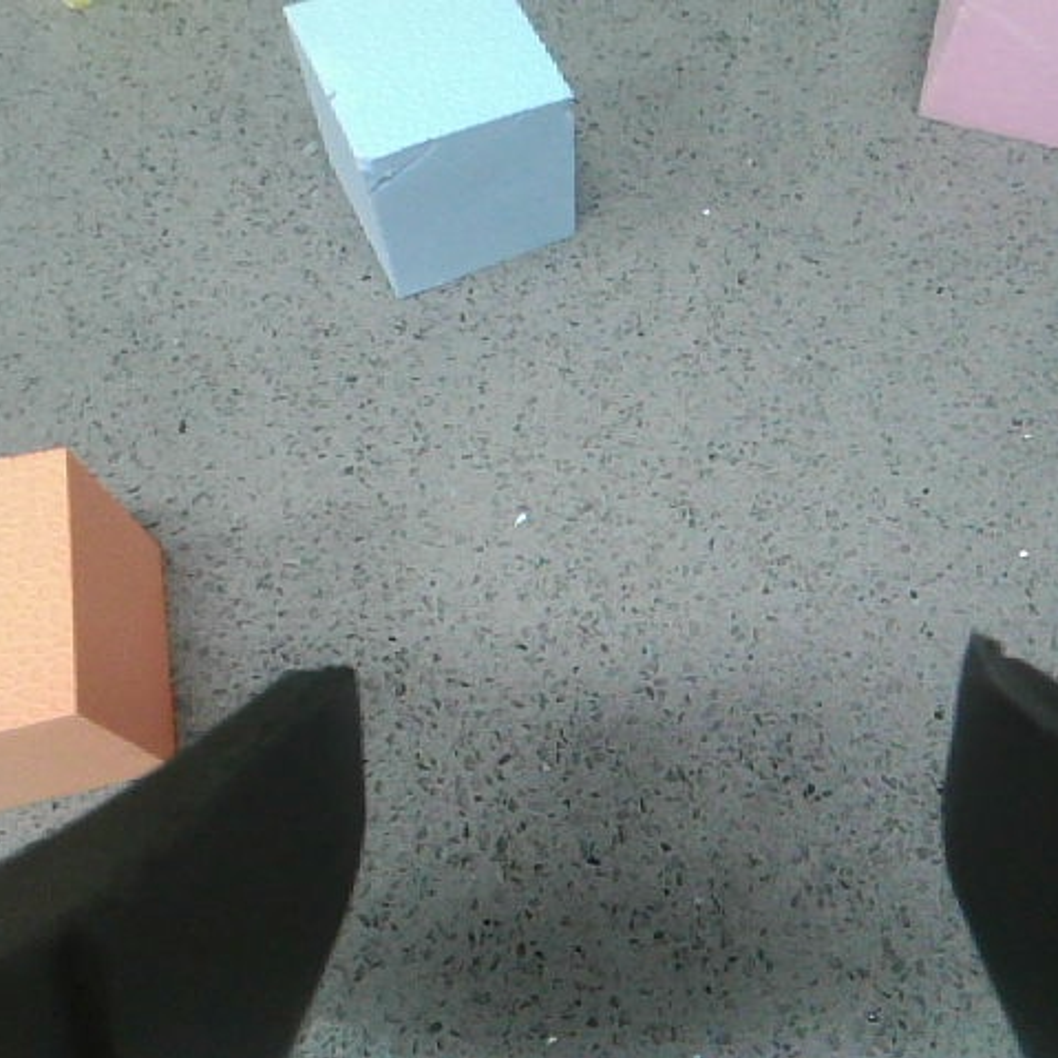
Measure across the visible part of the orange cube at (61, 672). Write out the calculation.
Real size ≈ 8.2 cm
Edge pixels: (61, 449), (61, 794)
Apparent size = 794 - 449 = 345 px
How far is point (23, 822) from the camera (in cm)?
26.0
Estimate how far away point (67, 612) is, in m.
0.221
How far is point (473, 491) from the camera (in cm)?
30.4
